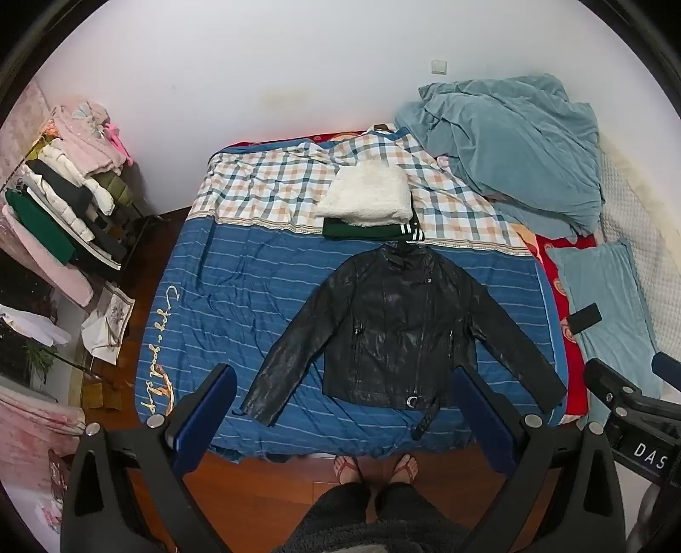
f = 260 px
The depth of the black leather jacket at (400, 332) is 642mm.
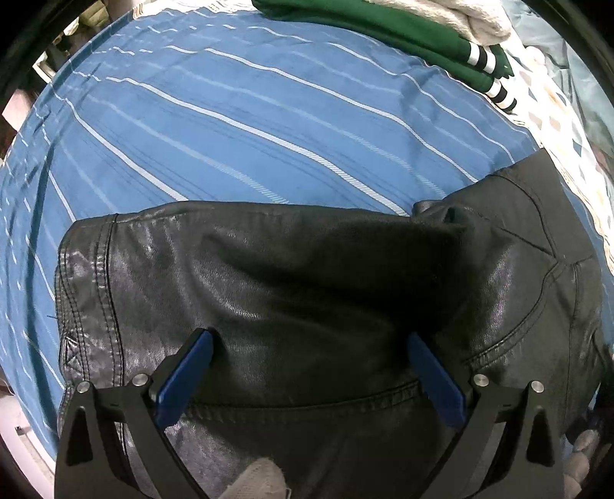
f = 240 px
The depth of the surface at (270, 349) is 114mm.
